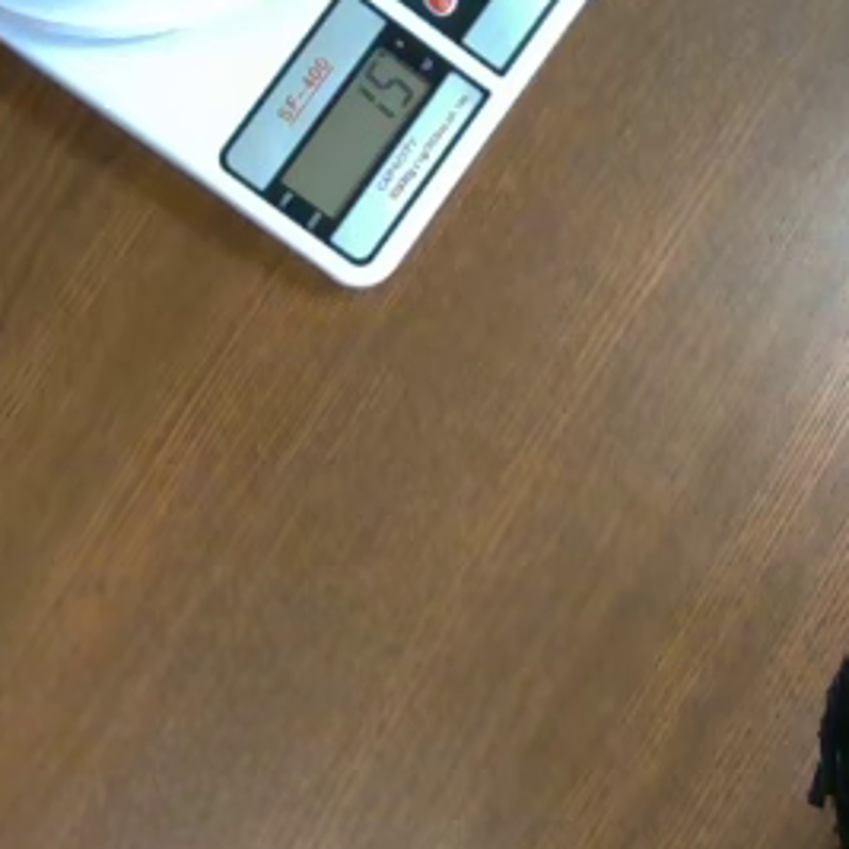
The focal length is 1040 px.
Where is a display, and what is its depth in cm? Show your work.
Position in the image: (383, 96)
Endpoints: (307, 199), (405, 65)
Size in pixels = √((405 - 307)² + (199 - 65)²) = 166 px
True size ≈ 5.1 cm
Depth = focal length × true size / size in pixels = 1040 × 5.1 / 166 = 32.0 cm
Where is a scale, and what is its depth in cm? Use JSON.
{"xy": [313, 55], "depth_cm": 31.2}
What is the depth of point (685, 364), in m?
0.328
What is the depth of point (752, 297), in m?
0.330
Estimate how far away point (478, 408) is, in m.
0.326
